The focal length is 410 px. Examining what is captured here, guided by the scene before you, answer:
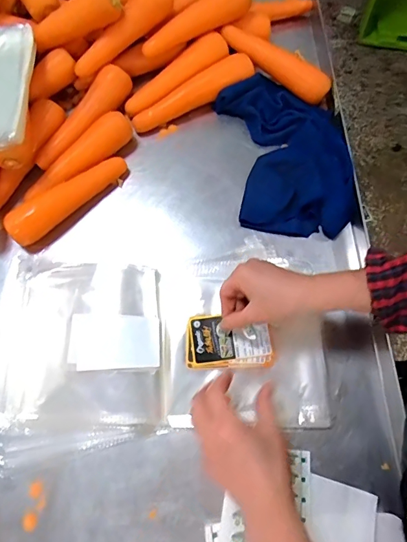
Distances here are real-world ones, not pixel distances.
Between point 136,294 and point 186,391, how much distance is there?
0.136 m

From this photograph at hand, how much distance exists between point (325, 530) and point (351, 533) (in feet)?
0.093

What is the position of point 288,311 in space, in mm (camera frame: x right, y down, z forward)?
(93, 44, 454)

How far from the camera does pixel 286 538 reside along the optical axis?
347 mm

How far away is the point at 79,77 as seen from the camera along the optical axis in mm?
633

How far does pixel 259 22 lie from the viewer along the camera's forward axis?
67.8 centimetres

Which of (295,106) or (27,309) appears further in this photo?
(295,106)

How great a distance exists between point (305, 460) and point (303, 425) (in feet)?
0.130

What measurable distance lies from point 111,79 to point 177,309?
1.192 ft

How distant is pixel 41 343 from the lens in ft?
1.697

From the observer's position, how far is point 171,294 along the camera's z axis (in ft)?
1.778

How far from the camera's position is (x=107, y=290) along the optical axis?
528 mm

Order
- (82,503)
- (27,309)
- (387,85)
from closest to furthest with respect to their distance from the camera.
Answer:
(82,503) < (27,309) < (387,85)

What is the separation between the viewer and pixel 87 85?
2.153 ft

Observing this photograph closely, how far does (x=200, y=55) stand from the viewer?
652mm

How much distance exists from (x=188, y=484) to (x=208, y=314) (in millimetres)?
201

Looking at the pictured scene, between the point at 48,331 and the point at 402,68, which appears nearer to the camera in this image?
the point at 48,331

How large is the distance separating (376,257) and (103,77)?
0.475 m

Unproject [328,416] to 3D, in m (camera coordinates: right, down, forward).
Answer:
(0.148, 0.173, 0.491)

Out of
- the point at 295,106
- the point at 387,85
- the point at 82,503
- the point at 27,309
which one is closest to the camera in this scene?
the point at 82,503

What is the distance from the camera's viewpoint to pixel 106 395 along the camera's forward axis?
0.485 m

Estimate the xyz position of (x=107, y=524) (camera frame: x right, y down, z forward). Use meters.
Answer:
(-0.111, 0.293, 0.477)

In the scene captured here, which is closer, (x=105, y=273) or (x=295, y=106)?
(x=105, y=273)
